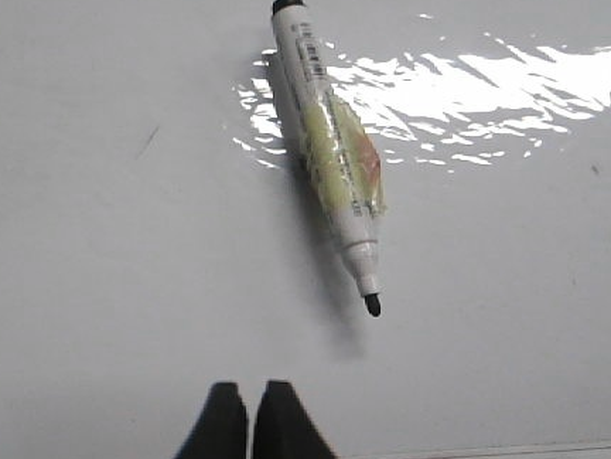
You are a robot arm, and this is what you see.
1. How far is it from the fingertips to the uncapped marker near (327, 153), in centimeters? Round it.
It measures 16 centimeters.
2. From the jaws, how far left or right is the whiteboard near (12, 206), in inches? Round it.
Just about 4 inches to the left.
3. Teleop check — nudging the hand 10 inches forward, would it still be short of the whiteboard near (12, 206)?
No
